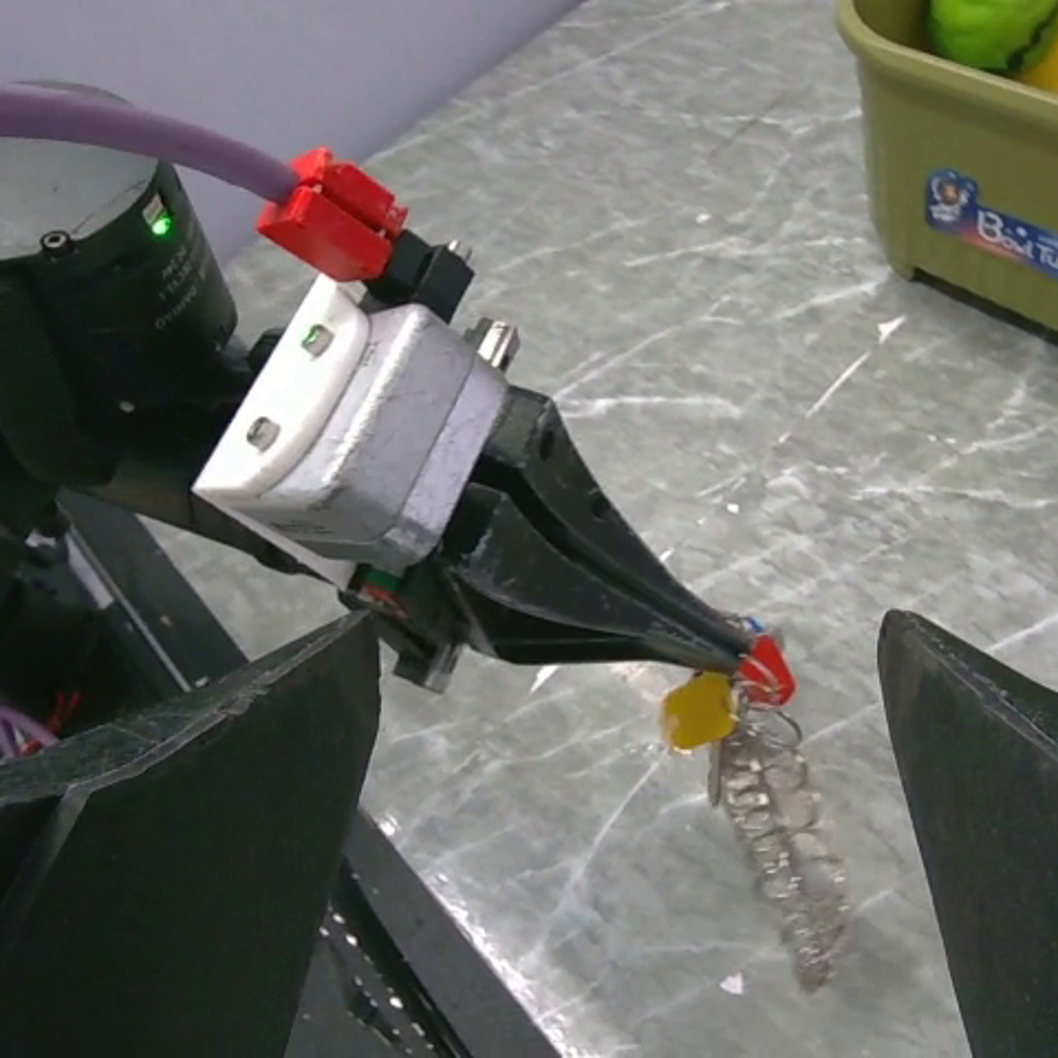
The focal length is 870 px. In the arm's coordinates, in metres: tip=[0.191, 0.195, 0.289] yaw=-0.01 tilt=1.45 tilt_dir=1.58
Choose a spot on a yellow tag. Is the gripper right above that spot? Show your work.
Yellow tag: at (697, 715)
Where the gripper would land: (751, 848)
Error right in the image: about -0.012 m
Error up in the image: about 0.039 m
Image right, in the arm's axes = (cos(yaw), sin(yaw)) = (cos(-0.01), sin(-0.01)) = (1.000, -0.010)
Image up, in the arm's axes = (-sin(yaw), cos(yaw)) = (0.010, 1.000)
Move = error right * image right + error up * image up = -0.012 * (1.000, -0.010) + 0.039 * (0.010, 1.000) = (-0.012, 0.039) m
Goal = tip + move = (0.191, 0.195) + (-0.012, 0.039) = (0.179, 0.234) m
Distance to move = sqrt((-0.012)^2 + 0.039^2) = 0.041 m
Lined up (within 0.02 m)? 0.041 >= 0.02, so no
